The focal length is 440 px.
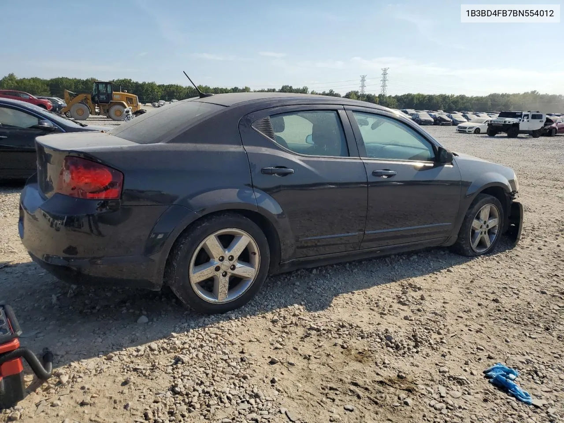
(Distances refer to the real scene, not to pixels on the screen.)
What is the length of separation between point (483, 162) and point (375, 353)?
292 centimetres

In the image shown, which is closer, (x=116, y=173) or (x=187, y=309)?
(x=116, y=173)

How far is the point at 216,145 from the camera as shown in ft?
10.5

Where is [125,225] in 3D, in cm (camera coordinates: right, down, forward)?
(-101, 9, 283)

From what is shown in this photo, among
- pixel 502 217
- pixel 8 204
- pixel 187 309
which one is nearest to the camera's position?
pixel 187 309

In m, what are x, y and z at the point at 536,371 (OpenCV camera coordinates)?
(1.63, 1.02, 2.81)

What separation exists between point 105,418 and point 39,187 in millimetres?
1736

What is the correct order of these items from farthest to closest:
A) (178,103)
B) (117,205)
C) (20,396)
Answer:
(178,103), (117,205), (20,396)

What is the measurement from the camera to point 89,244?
2789mm

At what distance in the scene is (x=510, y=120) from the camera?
29.1 meters

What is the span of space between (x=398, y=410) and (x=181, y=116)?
2.57m

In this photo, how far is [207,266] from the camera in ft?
10.2

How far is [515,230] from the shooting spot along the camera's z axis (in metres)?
5.32

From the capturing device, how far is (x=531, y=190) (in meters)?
9.18

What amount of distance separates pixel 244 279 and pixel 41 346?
140 cm

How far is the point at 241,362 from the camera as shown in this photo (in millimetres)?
2740

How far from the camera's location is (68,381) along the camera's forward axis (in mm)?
2484

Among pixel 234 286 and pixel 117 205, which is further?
pixel 234 286

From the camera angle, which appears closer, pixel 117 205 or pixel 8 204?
pixel 117 205

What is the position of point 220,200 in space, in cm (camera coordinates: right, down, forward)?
(-43, -8, 306)

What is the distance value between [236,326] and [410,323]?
1315mm

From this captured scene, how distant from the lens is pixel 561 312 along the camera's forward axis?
12.0ft

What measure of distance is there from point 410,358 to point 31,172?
6.85m
